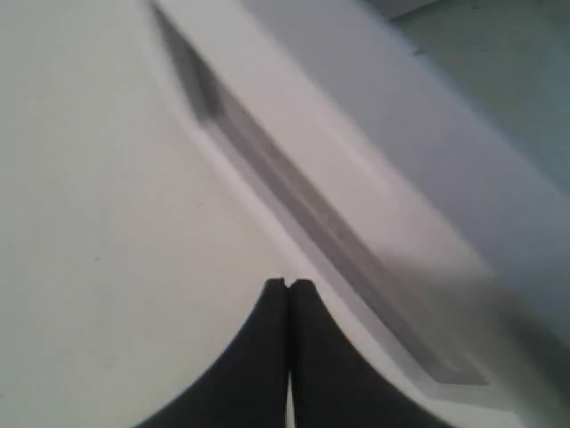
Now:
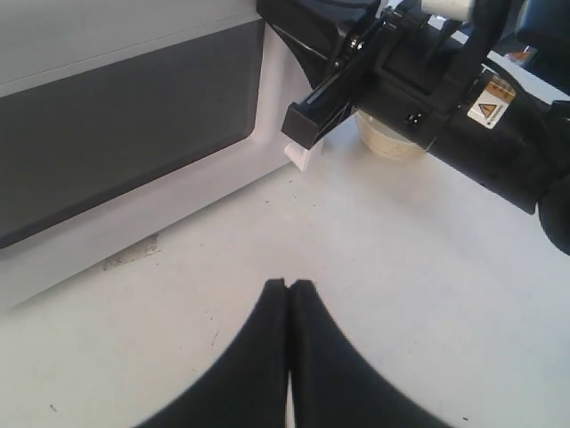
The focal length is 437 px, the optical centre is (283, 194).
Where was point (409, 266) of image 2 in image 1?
out of view
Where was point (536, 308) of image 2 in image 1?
out of view
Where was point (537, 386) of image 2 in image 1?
out of view
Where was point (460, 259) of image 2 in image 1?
out of view
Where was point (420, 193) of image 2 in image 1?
out of view
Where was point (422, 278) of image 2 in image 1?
out of view
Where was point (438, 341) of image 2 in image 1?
out of view
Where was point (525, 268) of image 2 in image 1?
out of view
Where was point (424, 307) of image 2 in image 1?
out of view
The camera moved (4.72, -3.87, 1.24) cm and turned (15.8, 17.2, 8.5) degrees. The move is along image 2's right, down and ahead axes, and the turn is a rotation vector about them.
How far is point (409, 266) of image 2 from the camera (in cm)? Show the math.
Match in image 1: out of view, so can't triangulate
Depth ≈ 43.4 cm
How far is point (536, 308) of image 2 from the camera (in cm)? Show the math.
Match in image 1: out of view, so can't triangulate
Depth ≈ 41.6 cm
